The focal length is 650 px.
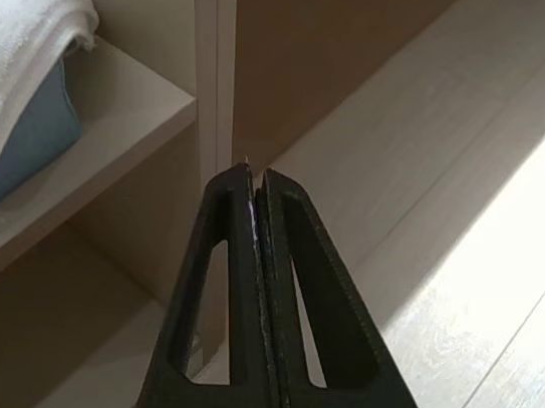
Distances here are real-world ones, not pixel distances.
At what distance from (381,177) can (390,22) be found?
1.138ft

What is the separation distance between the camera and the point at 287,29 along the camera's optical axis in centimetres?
113.6

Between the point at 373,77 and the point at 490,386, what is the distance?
521mm

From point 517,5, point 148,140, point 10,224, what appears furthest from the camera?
point 517,5

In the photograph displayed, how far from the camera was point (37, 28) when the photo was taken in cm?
31.9

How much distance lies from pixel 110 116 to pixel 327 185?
1.851 ft

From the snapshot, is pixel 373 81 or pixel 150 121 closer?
pixel 150 121

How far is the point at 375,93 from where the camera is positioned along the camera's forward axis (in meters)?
1.063

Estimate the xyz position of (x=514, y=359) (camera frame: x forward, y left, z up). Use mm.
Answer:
(813, -287, -187)

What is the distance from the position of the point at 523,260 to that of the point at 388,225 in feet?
0.585

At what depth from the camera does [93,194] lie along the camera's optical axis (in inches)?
15.51

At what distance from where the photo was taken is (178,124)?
43.2 cm

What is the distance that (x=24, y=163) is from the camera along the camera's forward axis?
36.3 cm

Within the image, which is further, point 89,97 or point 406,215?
point 406,215

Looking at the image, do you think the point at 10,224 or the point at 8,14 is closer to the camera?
the point at 8,14

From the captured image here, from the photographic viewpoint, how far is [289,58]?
3.598 ft

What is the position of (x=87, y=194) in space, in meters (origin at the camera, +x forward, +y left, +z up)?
(0.390, 0.114, 0.006)

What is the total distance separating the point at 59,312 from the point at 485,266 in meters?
0.549

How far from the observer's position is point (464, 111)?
3.468 ft

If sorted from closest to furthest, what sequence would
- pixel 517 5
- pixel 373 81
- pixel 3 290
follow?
pixel 3 290
pixel 373 81
pixel 517 5

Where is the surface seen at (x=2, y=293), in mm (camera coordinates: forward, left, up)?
(707, 308, -101)

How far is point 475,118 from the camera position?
1.050 m

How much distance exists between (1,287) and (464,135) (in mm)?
702
